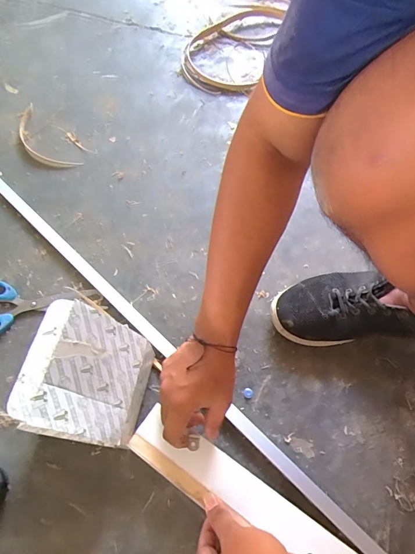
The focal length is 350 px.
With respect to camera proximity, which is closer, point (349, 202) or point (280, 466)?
point (349, 202)

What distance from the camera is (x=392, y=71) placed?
0.575 feet

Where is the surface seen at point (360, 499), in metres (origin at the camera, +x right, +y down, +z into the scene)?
(0.187, 0.272, 0.431)

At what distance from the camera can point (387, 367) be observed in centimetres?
50.9

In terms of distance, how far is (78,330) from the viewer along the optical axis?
14.11 inches

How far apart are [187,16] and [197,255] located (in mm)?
796

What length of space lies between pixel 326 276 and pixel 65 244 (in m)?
0.42

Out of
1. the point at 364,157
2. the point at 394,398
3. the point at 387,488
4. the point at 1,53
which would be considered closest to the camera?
the point at 364,157

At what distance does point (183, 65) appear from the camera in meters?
0.80

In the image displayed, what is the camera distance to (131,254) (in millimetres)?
584

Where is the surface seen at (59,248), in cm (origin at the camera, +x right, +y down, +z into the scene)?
(-24.4, -4.7, 58.1)

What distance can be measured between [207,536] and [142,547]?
0.291ft

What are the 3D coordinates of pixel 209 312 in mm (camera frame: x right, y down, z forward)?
(2, 39, 384)

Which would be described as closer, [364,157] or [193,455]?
[364,157]

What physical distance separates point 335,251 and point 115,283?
0.37m

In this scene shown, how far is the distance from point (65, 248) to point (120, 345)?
0.26 meters

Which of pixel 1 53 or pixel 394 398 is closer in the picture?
pixel 394 398

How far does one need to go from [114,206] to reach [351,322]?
1.426 ft

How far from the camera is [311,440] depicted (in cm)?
46.0

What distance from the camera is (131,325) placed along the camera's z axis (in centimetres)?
52.5

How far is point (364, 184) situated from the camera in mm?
197

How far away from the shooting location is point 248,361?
1.668 ft

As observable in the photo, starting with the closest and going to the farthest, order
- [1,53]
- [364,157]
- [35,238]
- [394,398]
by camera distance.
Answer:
[364,157] → [394,398] → [35,238] → [1,53]
